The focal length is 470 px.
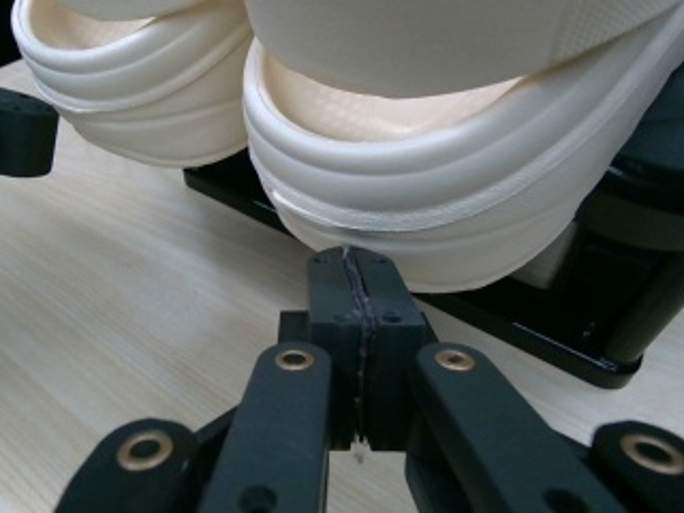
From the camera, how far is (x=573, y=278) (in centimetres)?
23.6

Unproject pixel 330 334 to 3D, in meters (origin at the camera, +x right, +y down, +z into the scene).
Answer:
(-0.002, 0.013, 0.078)

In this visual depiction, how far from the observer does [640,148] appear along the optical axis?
0.491ft

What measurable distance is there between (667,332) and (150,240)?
0.273 m

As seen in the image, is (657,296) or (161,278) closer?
(657,296)

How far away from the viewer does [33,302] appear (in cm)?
23.2

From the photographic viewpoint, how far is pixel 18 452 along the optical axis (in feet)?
0.590

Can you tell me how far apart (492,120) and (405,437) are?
70 mm

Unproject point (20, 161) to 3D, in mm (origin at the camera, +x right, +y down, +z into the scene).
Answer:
(-105, -31, 143)

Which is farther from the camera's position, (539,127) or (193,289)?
(193,289)

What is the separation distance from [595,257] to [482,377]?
211 mm

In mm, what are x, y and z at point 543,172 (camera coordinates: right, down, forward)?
(47, -20, 114)

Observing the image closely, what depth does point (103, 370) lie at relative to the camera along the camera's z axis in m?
0.207

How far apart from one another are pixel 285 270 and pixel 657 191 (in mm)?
168

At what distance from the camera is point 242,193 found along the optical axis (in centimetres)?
27.6

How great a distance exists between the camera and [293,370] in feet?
0.223

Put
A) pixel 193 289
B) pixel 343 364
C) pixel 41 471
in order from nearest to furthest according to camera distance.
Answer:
pixel 343 364, pixel 41 471, pixel 193 289

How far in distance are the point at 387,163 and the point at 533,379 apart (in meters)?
0.145

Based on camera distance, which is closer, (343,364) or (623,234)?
(343,364)

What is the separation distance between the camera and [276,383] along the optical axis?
65mm

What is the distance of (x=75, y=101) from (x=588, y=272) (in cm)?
23.5

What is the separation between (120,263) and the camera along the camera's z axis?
252mm

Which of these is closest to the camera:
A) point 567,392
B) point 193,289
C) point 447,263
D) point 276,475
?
point 276,475
